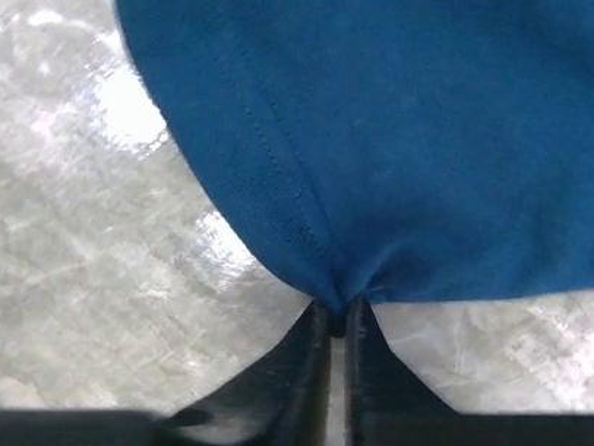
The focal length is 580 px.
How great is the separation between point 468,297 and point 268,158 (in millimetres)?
63

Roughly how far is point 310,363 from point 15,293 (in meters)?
0.099

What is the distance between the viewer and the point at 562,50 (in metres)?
0.137

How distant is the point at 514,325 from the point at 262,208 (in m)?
0.073

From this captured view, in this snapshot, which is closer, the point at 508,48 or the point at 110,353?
the point at 508,48

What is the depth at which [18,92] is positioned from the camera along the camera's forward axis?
15.6 centimetres

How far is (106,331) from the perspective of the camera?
160 mm

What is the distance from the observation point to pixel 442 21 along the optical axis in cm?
14.0

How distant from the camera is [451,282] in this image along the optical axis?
14.4cm

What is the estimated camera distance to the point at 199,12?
0.147 m

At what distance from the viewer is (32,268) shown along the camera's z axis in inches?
6.32

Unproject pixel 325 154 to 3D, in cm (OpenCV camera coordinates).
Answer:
(0.7, -1.7, 14.7)

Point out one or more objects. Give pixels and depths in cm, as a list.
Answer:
- cloth [465,87]: 14.1 cm

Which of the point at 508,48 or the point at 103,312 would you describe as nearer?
the point at 508,48

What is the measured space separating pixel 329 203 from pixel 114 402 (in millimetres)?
81

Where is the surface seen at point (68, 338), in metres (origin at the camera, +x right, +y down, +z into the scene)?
(-0.061, 0.031, 0.161)

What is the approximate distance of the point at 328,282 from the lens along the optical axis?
0.149 metres
